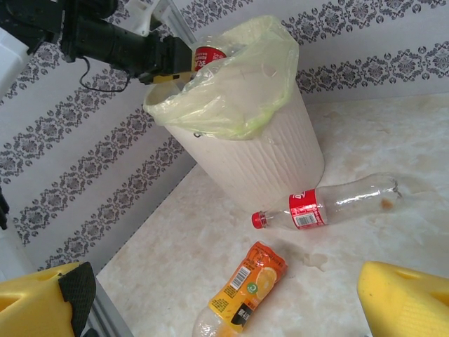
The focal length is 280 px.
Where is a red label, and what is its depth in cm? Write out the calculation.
Position in the image: (304, 210)
Edges: (300, 194), (310, 228)
Span in pixels = sqrt((310 - 300)^2 + (228 - 194)^2) = 35 px
Actual span: about 5.8 cm
Depth = focal length * actual span / span in pixels = 280 * 5.8 / 35 = 46.4 cm
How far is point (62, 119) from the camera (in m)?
0.695
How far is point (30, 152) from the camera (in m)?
0.661
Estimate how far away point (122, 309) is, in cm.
58.4
